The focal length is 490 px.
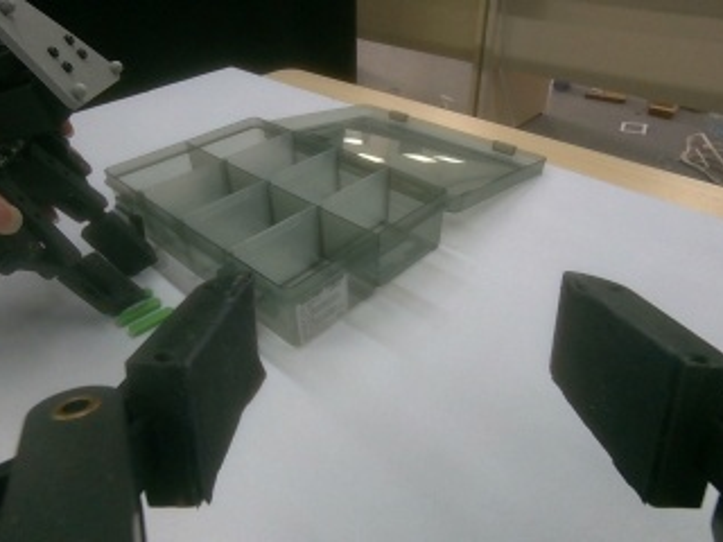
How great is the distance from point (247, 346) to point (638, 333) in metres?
0.066

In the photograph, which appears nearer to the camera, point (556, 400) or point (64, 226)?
point (556, 400)

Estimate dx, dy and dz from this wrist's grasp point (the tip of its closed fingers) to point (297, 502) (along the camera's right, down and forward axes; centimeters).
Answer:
(-3.5, 8.4, 8.0)

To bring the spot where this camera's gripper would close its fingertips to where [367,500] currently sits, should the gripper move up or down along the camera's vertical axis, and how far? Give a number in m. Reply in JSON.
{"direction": "down", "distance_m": 0.083}

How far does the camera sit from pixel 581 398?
0.298 feet

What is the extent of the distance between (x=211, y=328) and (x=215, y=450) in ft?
0.062

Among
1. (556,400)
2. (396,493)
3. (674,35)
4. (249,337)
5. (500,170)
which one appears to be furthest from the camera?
(674,35)

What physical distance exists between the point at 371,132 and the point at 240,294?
398 mm

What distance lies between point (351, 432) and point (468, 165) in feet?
0.858

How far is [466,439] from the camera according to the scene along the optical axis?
8.36 inches

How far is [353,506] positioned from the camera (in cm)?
19.1

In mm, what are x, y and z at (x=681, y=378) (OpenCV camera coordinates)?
(44, 15, 67)

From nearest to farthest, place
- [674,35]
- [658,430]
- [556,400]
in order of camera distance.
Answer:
[658,430] < [556,400] < [674,35]

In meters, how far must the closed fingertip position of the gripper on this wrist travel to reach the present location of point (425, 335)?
0.152

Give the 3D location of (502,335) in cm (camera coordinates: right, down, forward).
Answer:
(7.4, 3.4, 25.9)

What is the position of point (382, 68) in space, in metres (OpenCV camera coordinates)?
(0.117, -1.101, 2.670)

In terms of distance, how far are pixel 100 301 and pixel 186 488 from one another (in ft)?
0.747

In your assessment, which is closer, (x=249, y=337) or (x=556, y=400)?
(x=249, y=337)

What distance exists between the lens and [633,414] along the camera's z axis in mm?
77

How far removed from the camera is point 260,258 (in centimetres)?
27.0

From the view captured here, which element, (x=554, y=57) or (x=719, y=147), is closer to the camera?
(x=554, y=57)

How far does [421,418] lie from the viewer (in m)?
0.221

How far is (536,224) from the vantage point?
0.339 metres

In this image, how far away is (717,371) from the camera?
0.217 ft

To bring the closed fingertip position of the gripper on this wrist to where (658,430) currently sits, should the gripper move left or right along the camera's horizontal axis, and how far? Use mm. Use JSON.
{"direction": "right", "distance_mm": 34}

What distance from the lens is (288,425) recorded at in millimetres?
219

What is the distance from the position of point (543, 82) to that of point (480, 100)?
468 mm
